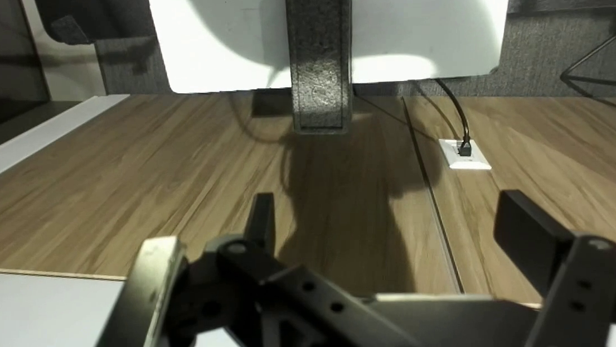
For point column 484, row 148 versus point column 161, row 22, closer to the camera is point column 161, row 22.
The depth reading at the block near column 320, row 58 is 33 centimeters.
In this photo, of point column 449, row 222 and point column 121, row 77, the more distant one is point column 121, row 77.
